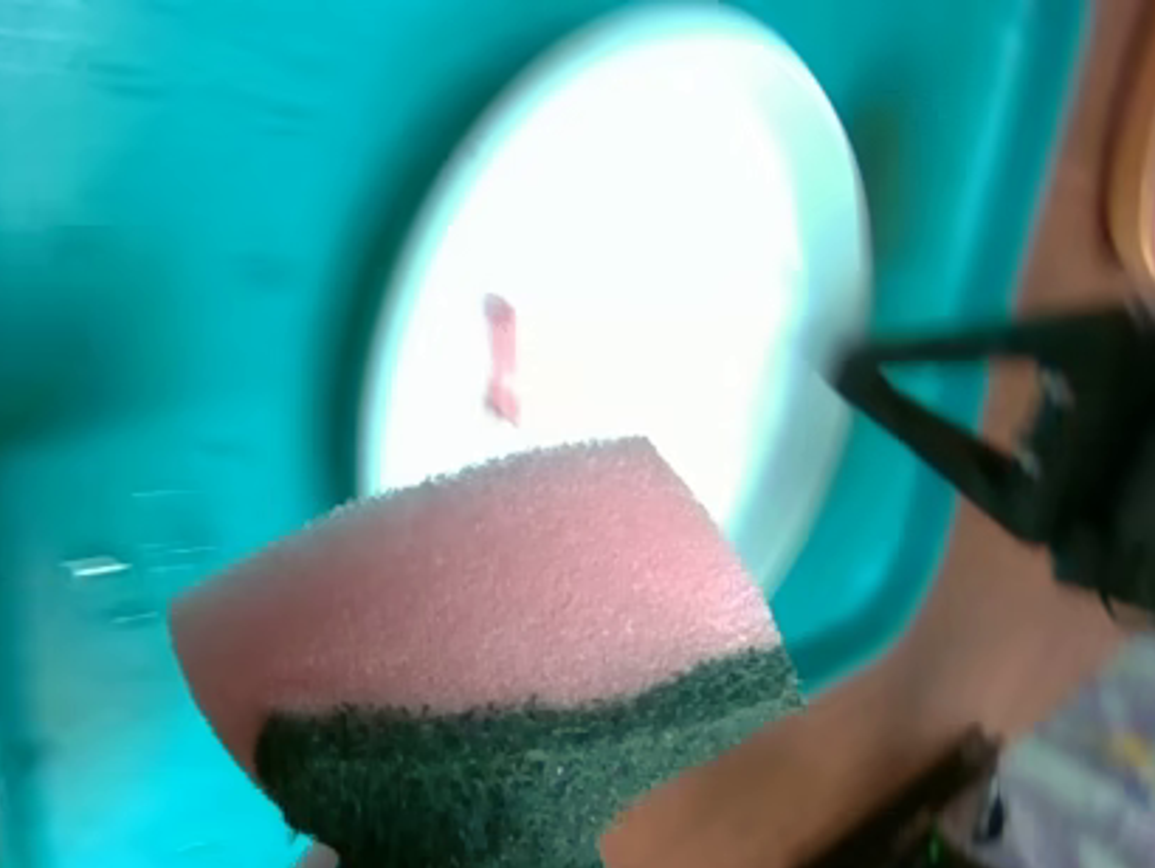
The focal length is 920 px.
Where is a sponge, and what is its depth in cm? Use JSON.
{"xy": [488, 652], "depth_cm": 7.2}
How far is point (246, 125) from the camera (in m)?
0.167
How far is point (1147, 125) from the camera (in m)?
0.432
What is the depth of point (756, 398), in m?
0.303
